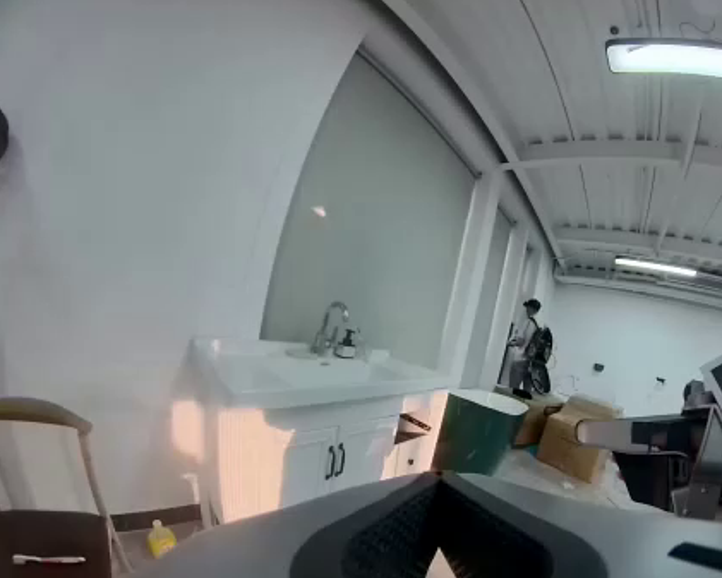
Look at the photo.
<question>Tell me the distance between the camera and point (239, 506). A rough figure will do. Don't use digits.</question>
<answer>Five hundred fifty-four millimetres.</answer>
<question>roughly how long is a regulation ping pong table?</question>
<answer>about 2.74 m (9 feet)</answer>
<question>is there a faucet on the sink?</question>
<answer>yes, there's a curved metal faucet on the sink.</answer>
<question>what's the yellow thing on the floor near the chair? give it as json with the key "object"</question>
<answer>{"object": "bottle"}</answer>
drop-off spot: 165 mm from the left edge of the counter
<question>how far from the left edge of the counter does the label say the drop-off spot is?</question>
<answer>165 mm</answer>
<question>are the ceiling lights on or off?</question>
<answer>they're on</answer>
